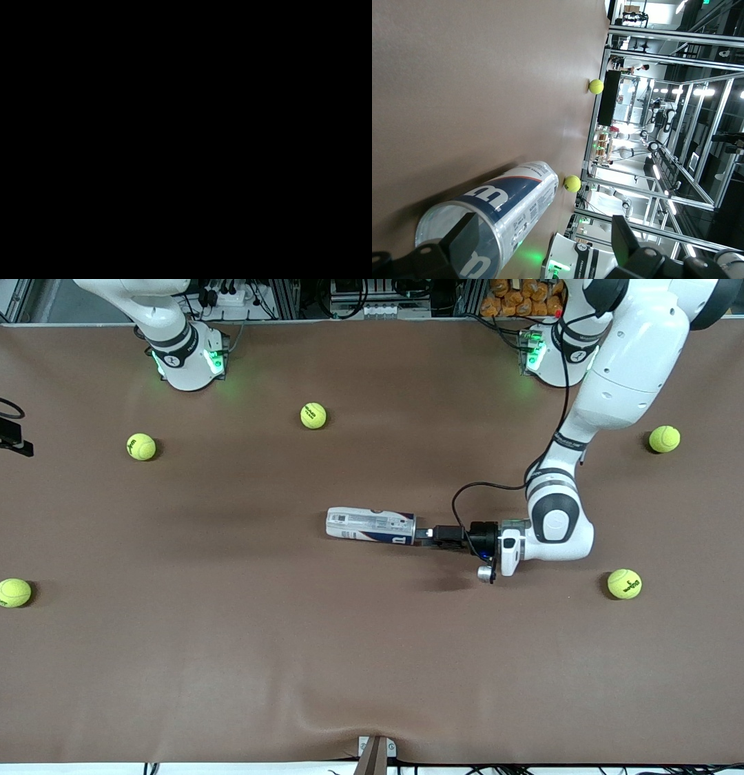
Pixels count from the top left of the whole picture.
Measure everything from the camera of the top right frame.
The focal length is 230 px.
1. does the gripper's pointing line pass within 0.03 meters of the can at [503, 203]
no
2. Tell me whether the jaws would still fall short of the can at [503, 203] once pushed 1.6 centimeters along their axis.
yes
